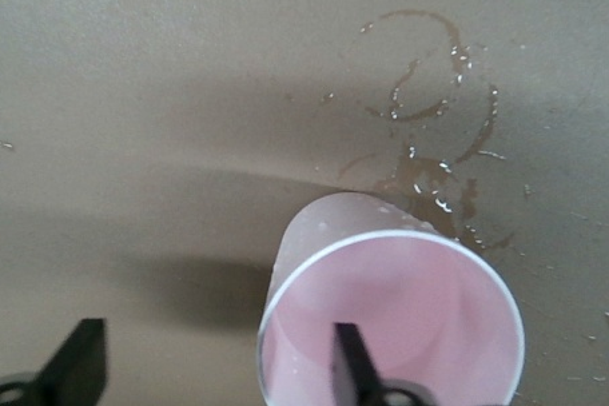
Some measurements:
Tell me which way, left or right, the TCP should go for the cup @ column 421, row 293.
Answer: right
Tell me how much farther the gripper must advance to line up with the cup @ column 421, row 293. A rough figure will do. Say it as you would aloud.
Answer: five centimetres
